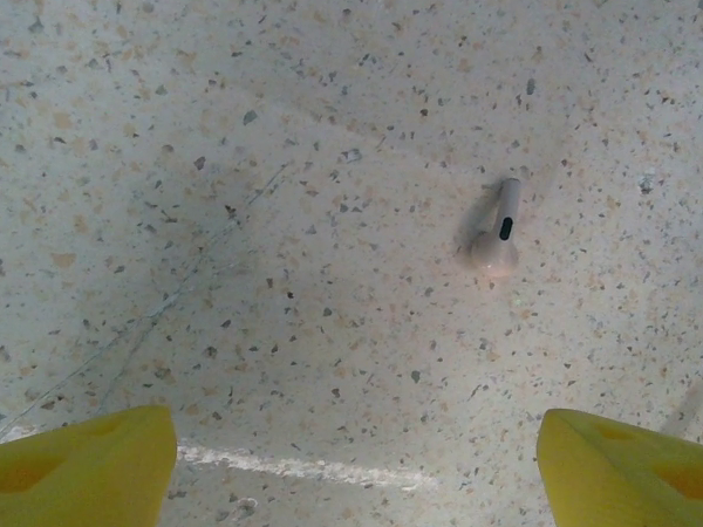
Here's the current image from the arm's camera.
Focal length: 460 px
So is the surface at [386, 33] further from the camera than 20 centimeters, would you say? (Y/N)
N
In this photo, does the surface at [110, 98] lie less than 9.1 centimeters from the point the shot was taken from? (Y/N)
N
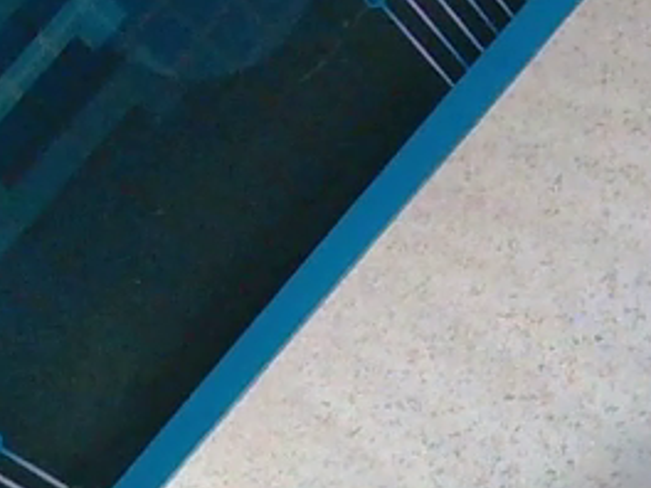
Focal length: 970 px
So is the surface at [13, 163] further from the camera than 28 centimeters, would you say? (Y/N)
Y
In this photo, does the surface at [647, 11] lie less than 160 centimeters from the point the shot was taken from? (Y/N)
Y
